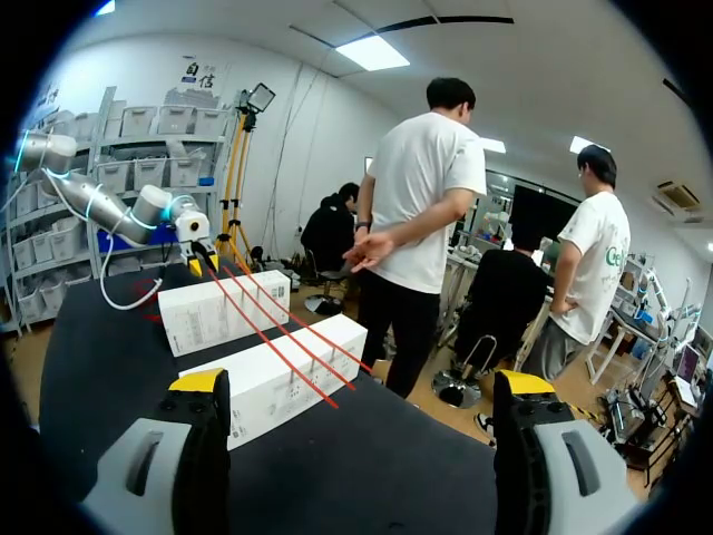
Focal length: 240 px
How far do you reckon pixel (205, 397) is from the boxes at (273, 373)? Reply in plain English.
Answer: Roughly 0.19 m in a straight line.
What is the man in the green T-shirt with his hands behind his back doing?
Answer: His T-shirt is white, not green; he's standing turned away
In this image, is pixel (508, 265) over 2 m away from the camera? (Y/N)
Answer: N
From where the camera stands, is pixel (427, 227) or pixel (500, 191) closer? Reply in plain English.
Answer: Closer: pixel (427, 227)
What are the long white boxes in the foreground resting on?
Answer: A dark table
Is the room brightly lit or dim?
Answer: Brightly lit, by ceiling lights
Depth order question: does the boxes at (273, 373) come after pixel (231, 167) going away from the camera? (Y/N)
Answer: N
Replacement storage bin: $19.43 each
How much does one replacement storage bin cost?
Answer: $19.43
